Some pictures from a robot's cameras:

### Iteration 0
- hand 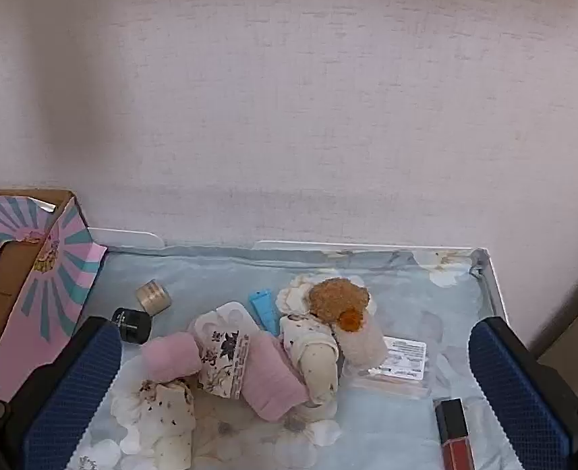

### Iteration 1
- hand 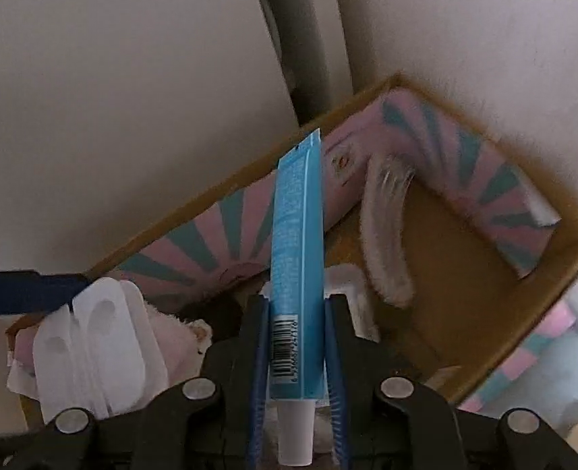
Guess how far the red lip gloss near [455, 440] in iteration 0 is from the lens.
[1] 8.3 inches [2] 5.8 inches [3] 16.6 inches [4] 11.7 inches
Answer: [4] 11.7 inches
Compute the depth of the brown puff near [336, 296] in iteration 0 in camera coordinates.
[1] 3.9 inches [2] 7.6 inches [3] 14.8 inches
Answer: [3] 14.8 inches
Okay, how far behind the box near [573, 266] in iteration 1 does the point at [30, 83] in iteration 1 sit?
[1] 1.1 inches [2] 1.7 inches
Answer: [1] 1.1 inches
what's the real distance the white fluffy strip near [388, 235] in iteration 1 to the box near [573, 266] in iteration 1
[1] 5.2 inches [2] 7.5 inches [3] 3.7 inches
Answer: [1] 5.2 inches
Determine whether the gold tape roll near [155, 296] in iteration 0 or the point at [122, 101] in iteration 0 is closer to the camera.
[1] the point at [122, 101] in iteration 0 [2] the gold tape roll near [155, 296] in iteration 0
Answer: [1] the point at [122, 101] in iteration 0
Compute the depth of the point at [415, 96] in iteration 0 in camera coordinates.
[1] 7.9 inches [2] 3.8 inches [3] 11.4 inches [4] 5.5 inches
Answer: [3] 11.4 inches
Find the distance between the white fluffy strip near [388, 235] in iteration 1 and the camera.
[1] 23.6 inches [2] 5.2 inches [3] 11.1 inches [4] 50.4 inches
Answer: [3] 11.1 inches
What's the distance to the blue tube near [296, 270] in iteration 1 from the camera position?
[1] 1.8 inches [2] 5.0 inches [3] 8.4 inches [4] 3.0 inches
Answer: [2] 5.0 inches
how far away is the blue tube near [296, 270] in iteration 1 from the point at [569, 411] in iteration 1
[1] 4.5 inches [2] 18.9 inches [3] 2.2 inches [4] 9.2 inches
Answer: [4] 9.2 inches
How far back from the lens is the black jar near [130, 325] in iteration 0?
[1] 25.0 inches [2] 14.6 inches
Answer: [2] 14.6 inches
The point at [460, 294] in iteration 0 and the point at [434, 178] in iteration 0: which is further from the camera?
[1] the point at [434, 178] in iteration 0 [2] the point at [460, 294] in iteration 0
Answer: [2] the point at [460, 294] in iteration 0
